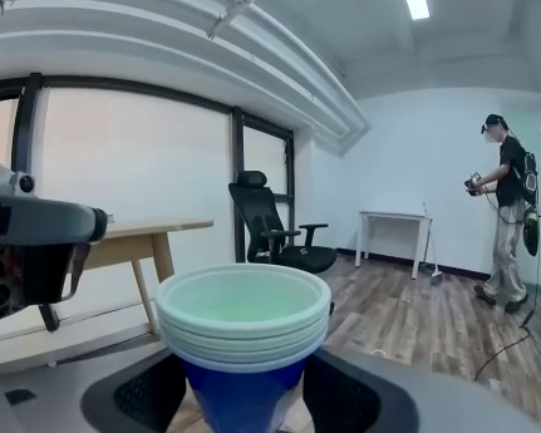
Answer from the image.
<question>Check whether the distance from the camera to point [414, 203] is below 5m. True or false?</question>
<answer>true</answer>
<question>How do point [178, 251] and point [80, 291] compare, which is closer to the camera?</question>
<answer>point [80, 291]</answer>
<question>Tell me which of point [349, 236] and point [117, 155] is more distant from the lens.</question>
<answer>point [349, 236]</answer>
